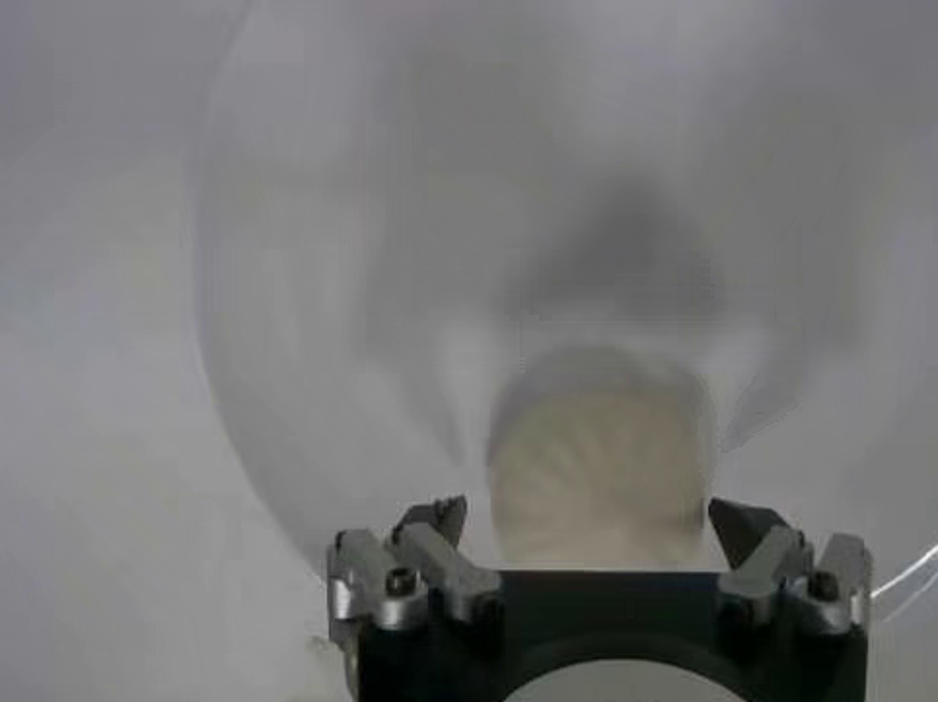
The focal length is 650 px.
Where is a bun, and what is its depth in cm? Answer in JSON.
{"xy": [598, 456], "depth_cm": 22.8}
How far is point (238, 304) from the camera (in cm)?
22.6
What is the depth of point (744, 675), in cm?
13.1
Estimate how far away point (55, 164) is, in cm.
23.1
